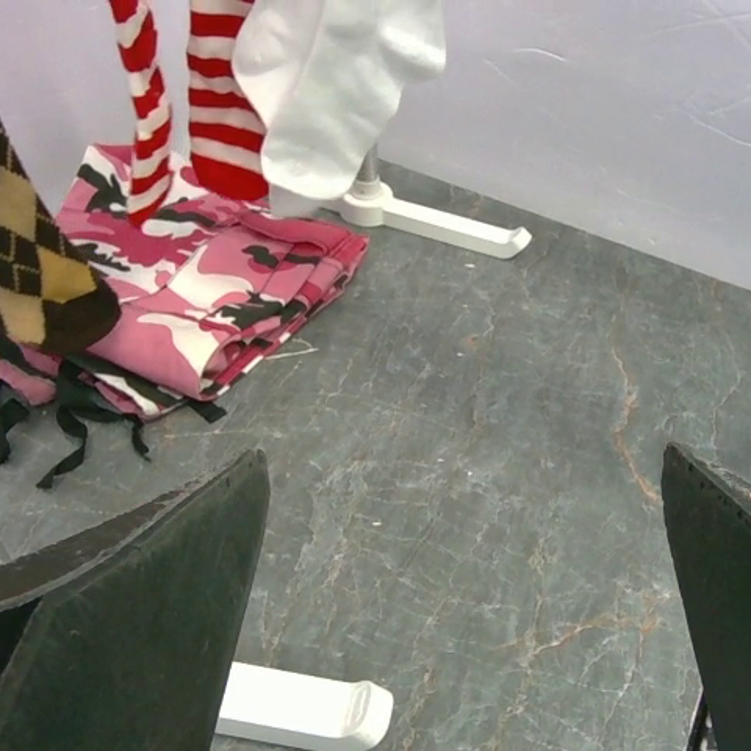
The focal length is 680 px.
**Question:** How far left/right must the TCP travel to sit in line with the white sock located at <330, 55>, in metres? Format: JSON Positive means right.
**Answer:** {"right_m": -0.092}

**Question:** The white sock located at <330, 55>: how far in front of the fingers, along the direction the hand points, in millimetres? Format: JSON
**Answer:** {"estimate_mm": 383}

